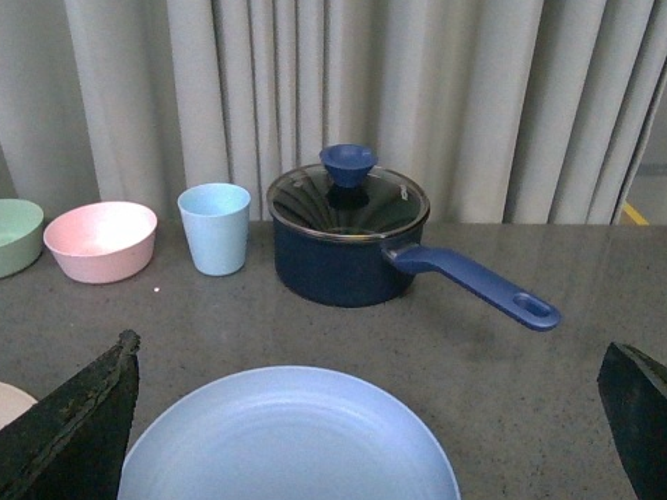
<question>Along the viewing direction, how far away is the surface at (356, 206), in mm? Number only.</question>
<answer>580</answer>
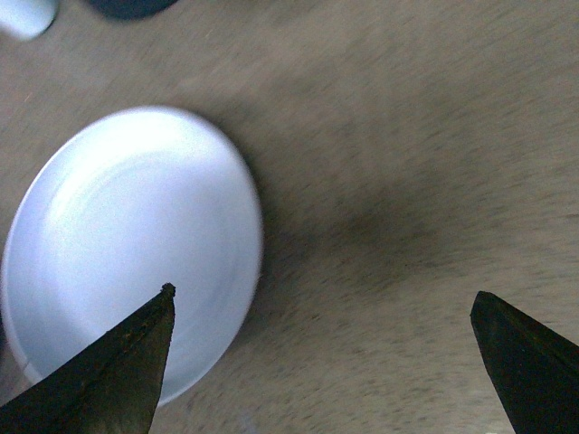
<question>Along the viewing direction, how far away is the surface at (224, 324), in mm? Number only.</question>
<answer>233</answer>
